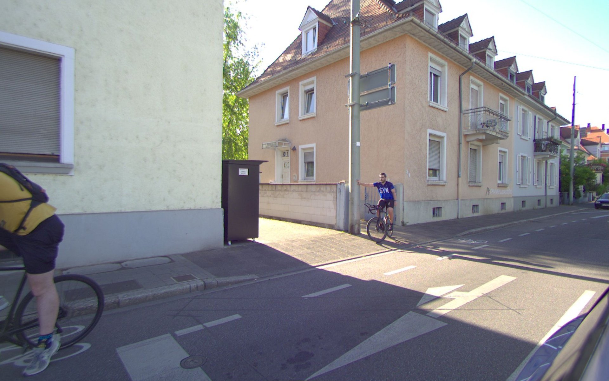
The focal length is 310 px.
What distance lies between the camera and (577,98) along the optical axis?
30.7m

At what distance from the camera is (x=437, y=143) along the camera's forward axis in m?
14.0

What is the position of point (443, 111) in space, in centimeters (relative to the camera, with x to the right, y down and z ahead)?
(636, -320, 1397)

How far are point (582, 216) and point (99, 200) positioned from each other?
22.9 metres

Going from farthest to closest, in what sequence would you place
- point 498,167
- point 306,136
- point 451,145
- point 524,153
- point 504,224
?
point 524,153, point 498,167, point 306,136, point 451,145, point 504,224

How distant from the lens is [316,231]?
9521mm

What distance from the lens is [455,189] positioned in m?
14.8

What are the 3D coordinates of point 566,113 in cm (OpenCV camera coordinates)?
(2363, -626, 2801)

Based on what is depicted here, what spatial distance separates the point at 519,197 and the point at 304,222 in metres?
17.1

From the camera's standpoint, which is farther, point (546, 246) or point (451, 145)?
point (451, 145)

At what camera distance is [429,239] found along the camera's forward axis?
31.0 ft

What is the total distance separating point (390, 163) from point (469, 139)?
6.00m

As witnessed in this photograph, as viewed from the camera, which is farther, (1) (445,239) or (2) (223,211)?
(1) (445,239)

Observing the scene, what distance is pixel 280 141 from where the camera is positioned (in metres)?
18.1

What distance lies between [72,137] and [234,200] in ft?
10.9

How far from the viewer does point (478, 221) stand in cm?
1341

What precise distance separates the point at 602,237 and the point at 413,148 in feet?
21.0

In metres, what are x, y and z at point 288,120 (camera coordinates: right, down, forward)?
(-0.65, -3.55, 17.63)

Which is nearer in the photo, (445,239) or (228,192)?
(228,192)

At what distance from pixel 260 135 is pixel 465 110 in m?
11.6

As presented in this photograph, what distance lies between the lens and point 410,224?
39.1 ft

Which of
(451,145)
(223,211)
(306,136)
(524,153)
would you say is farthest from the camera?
(524,153)

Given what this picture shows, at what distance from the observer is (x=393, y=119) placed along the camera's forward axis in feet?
41.0
